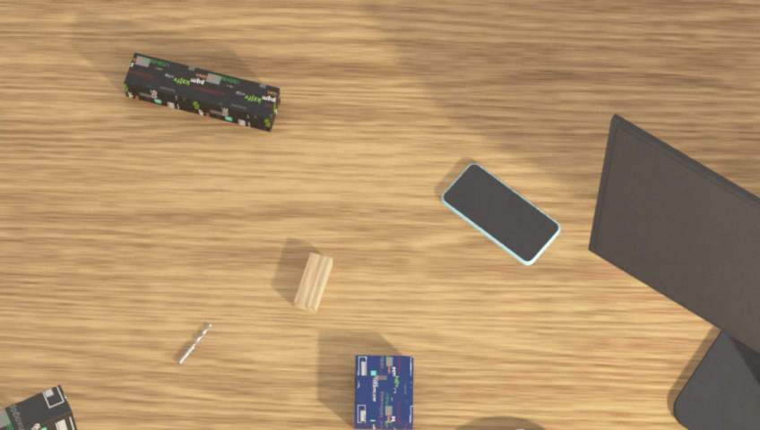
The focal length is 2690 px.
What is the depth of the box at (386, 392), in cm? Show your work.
Actual size ≈ 6.9 cm
Opposite edges: (355, 392), (412, 392)
Size in pixels = 412 − 355 = 57 px
Distance from the camera = focal length × actual size / size in pixels = 2690 × 6.9 / 57 = 325.6 cm
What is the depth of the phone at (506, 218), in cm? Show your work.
Actual size ≈ 14.4 cm
Opposite edges: (455, 180), (546, 247)
Size in pixels = √((546 − 455)² + (247 − 180)²) = 113 px
Distance from the camera = focal length × actual size / size in pixels = 2690 × 14.4 / 113 = 342.8 cm
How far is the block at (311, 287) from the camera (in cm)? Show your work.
Actual size ≈ 7.3 cm
Opposite edges: (304, 309), (322, 255)
Size in pixels = √((322 − 304)² + (309 − 255)²) = 57 px
Distance from the camera = focal length × actual size / size in pixels = 2690 × 7.3 / 57 = 344.5 cm
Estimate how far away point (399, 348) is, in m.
3.286
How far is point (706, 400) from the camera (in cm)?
324.8
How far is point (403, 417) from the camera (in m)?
3.217
